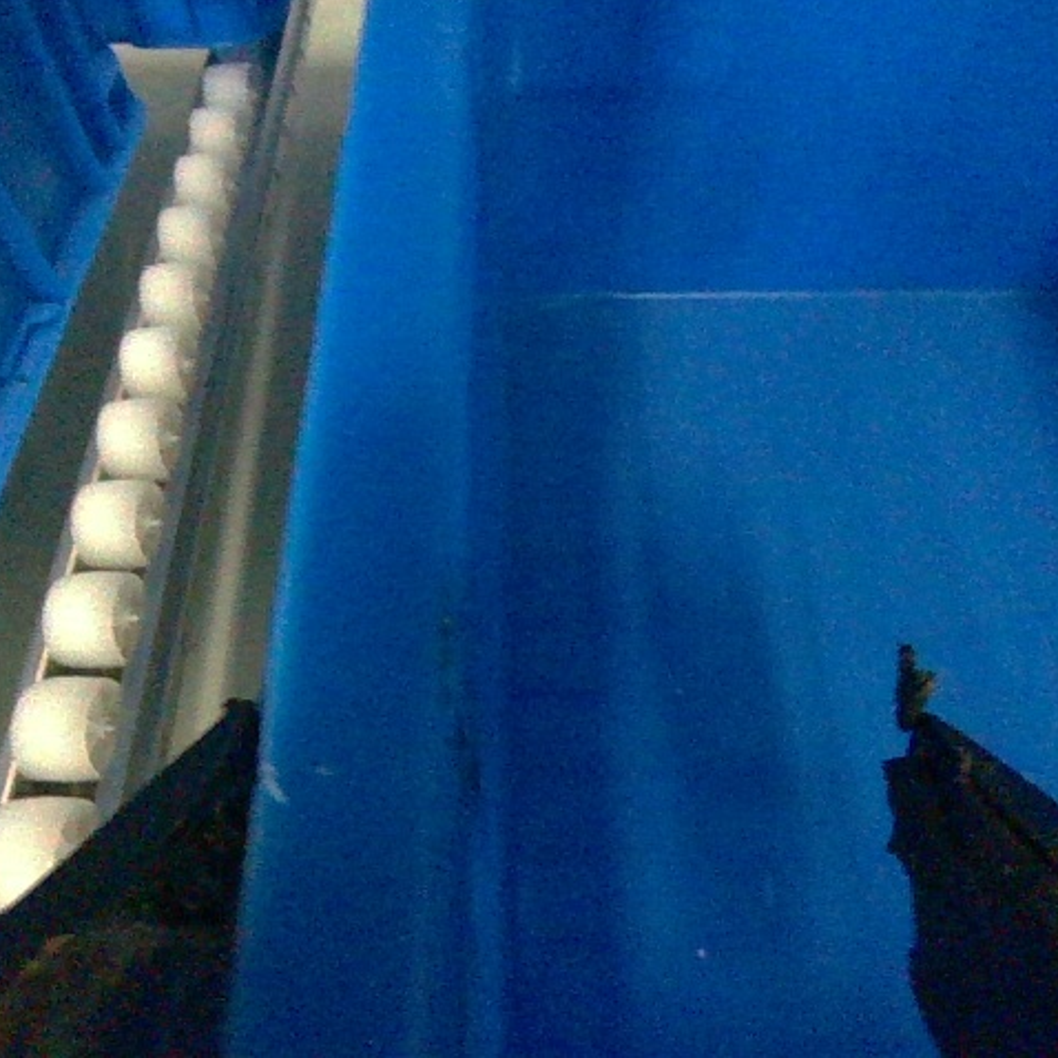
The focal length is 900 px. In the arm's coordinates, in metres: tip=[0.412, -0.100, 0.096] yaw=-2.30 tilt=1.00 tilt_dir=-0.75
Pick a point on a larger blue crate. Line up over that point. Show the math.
Larger blue crate: pixel (764, 333)
Going straight down, the gripper lands at: (556, 880)
Error right in the image ≈ 0.074 m
Error up in the image ≈ 0.167 m
Image right, in the arm's axes = (cos(yaw), sin(yaw)) = (cos(-2.30), sin(-2.30)) = (-0.666, -0.746)
Image up, in the arm's axes = (-sin(yaw), cos(yaw)) = (0.746, -0.666)
Move = error right × image right + error up × image up = 0.074 × (-0.666, -0.746) + 0.167 × (0.746, -0.666) = (0.075, -0.166) m
Target = tip + move = (0.412, -0.100) + (0.075, -0.166) = (0.487, -0.266) m
Distance to move = √(0.075² + (-0.166)²) = 0.182 m
Already lined up (within 0.02 m)? 0.182 ≥ 0.02, so no
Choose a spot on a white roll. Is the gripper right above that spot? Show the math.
White roll: pixel (91, 614)
Going straight down, the gripper lands at: (556, 880)
Error right in the image ≈ -0.136 m
Error up in the image ≈ 0.079 m
Image right, in the arm's axes = (cos(yaw), sin(yaw)) = (cos(-2.30), sin(-2.30)) = (-0.666, -0.746)
Image up, in the arm's axes = (-sin(yaw), cos(yaw)) = (0.746, -0.666)
Move = error right × image right + error up × image up = -0.136 × (-0.666, -0.746) + 0.079 × (0.746, -0.666) = (0.150, 0.049) m
Target = tip + move = (0.412, -0.100) + (0.150, 0.049) = (0.562, -0.051) m
Distance to move = √(0.150² + 0.049²) = 0.158 m
Lined up (within 0.02 m)? 0.158 ≥ 0.02, so no
